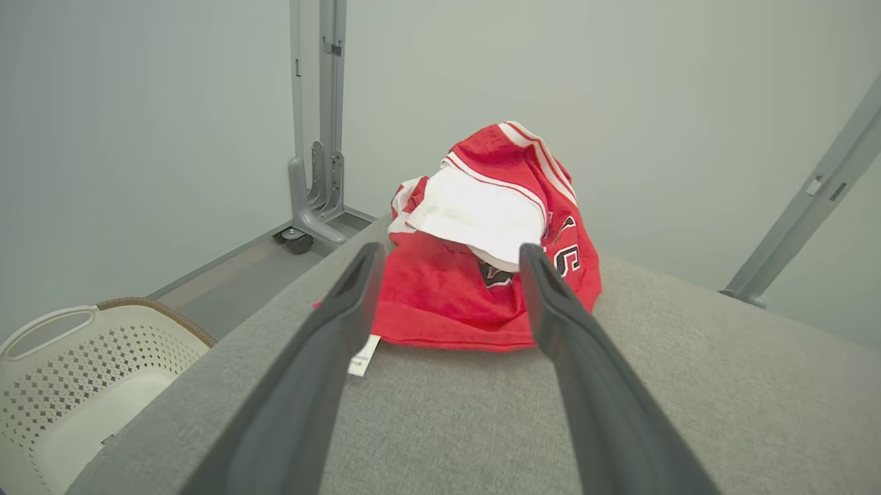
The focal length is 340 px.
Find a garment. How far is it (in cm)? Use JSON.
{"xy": [493, 203], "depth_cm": 28.7}
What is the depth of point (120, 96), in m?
0.428
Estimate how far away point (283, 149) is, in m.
0.706
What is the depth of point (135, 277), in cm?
54.3
